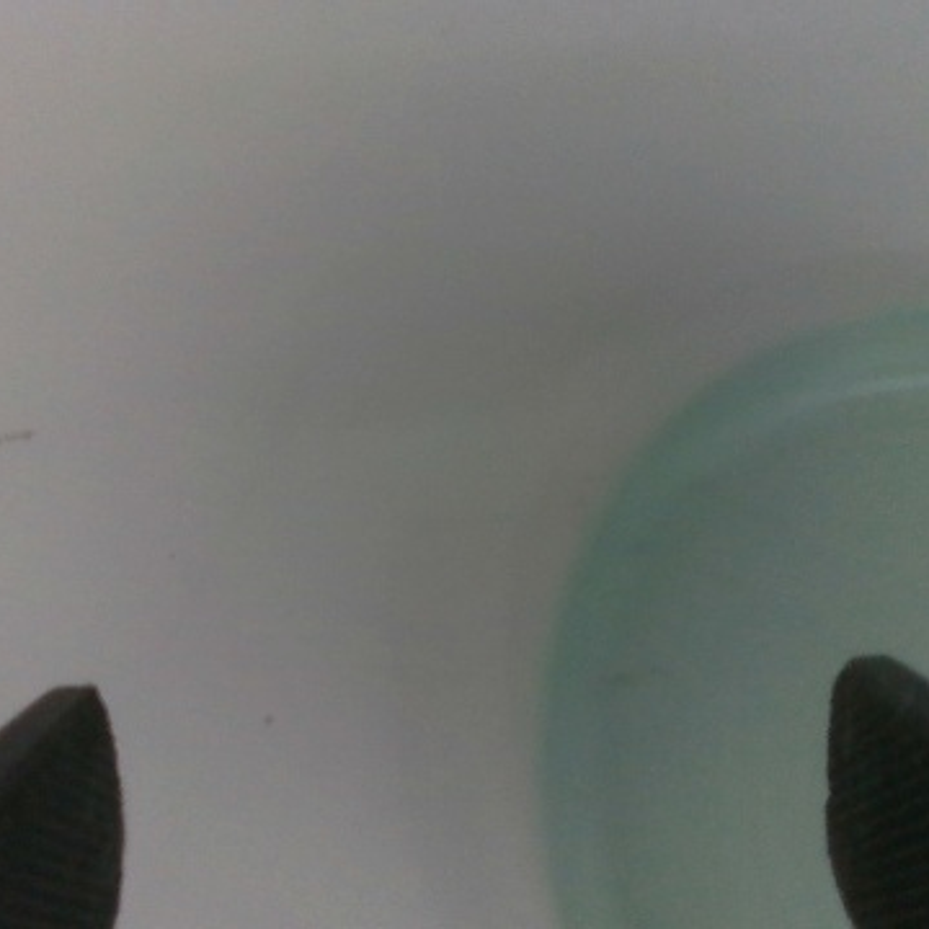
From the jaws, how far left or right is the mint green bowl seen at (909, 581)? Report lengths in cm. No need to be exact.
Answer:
right: 8
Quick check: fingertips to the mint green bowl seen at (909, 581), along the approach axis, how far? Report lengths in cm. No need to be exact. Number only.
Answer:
9
